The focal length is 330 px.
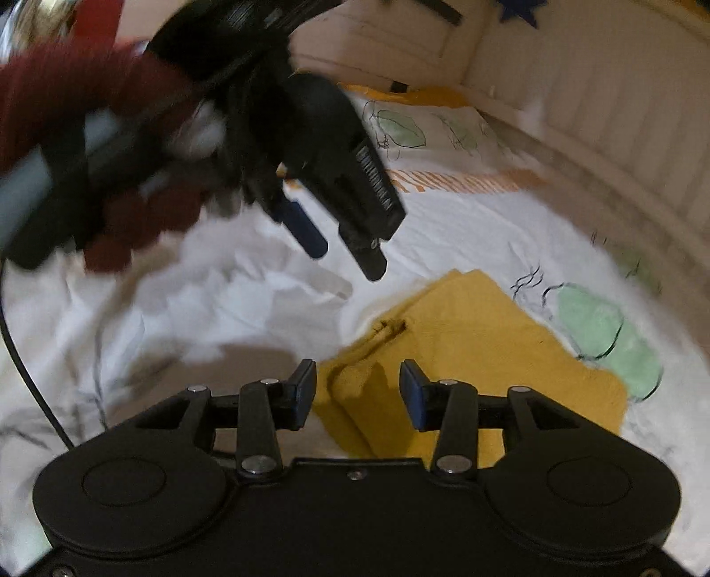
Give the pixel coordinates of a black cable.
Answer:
(26, 379)

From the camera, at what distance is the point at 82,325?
14.2 centimetres

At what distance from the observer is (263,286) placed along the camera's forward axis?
0.237 metres

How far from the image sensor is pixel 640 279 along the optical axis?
2.098ft

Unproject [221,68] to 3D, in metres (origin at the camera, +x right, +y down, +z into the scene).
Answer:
(-0.044, -0.072, 0.082)

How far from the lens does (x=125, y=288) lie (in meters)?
0.176

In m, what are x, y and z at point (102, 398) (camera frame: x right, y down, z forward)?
(-0.131, 0.055, 0.126)

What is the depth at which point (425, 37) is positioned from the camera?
0.918 meters

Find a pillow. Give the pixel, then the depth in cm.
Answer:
(426, 129), 77.0 cm

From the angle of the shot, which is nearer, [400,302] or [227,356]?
[227,356]

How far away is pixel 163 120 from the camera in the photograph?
0.263 ft

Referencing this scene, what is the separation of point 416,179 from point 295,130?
518 millimetres

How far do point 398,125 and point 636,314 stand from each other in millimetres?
670

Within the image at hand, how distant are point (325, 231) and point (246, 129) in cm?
22.4

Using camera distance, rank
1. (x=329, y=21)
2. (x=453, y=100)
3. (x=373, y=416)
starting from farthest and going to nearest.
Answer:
1. (x=453, y=100)
2. (x=329, y=21)
3. (x=373, y=416)

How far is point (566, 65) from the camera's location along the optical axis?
81.8 cm

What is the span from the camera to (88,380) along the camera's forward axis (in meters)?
0.129

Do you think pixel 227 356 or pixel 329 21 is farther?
pixel 329 21

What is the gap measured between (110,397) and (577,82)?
4.620 feet
